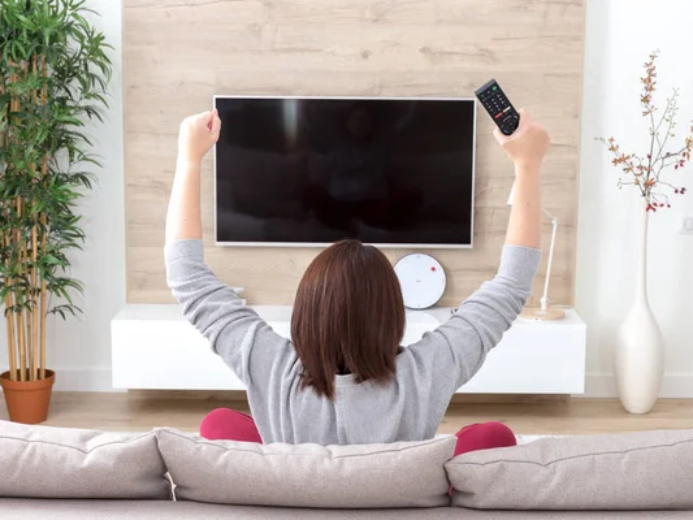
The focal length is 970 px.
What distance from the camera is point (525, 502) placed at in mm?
1533

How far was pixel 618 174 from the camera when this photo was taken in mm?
4630

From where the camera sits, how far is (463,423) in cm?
446

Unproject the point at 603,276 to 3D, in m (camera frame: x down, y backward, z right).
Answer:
(0.08, -4.72, 1.25)

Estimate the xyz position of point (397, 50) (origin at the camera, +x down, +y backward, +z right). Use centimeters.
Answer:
(-97, -450, 23)

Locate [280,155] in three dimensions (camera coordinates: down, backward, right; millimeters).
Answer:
(-487, -4528, -308)

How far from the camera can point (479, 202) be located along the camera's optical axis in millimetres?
4600

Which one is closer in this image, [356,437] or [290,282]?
[356,437]

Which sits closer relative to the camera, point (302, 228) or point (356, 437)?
point (356, 437)

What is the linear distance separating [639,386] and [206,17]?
8.64 ft

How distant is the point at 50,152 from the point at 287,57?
1157mm

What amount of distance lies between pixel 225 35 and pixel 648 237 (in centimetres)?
223

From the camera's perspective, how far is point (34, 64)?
13.8ft

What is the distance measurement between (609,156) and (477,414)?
137 centimetres

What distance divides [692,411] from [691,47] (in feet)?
5.63

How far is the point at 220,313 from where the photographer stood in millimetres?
1879

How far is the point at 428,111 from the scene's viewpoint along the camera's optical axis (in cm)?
449

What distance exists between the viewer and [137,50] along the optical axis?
453 cm

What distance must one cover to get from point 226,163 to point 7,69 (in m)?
1.04

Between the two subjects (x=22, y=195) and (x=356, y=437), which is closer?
(x=356, y=437)

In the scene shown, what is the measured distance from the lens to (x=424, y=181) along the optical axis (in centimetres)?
454
